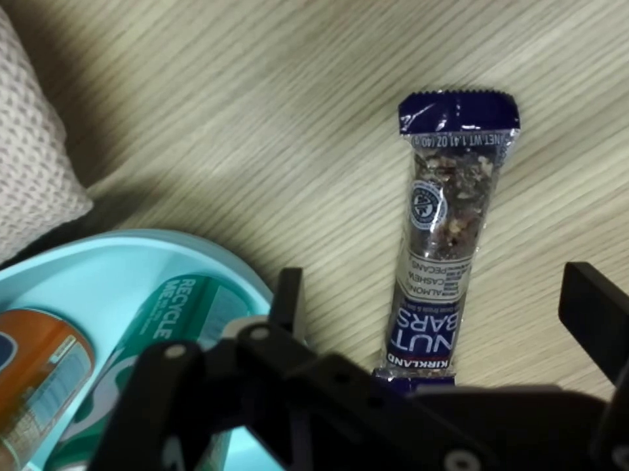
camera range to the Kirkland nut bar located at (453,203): 18.6 cm
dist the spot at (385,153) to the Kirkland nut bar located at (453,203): 3.6 cm
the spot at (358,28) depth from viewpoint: 17.7 cm
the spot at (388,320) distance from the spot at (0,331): 18.5 cm
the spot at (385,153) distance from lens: 20.1 cm
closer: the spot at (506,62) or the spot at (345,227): the spot at (506,62)
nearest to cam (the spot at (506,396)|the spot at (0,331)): the spot at (506,396)
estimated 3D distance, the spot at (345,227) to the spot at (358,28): 8.6 cm
